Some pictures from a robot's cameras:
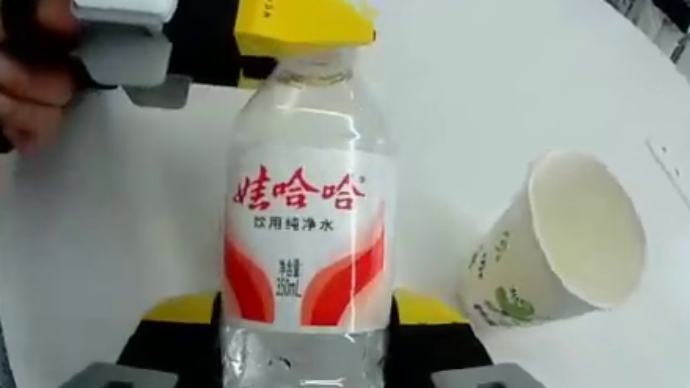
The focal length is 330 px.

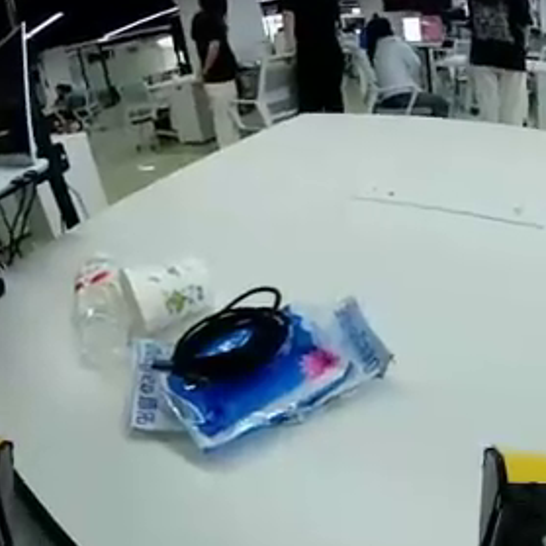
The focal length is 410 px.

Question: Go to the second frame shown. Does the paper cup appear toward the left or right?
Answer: left

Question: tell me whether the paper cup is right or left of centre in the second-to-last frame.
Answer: right

